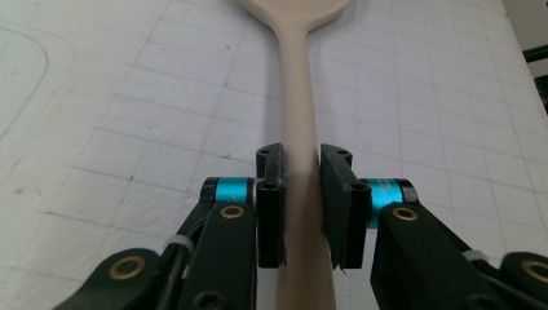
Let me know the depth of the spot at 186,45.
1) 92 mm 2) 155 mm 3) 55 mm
2
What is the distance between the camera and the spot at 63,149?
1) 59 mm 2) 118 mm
2
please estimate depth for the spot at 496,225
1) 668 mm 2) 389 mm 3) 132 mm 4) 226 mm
3
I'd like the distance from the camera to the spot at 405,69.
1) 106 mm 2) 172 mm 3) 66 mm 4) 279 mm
2
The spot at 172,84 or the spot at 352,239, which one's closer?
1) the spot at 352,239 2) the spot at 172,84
1
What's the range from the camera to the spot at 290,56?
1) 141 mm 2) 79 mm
1
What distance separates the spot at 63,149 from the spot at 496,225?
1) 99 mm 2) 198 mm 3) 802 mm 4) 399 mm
2
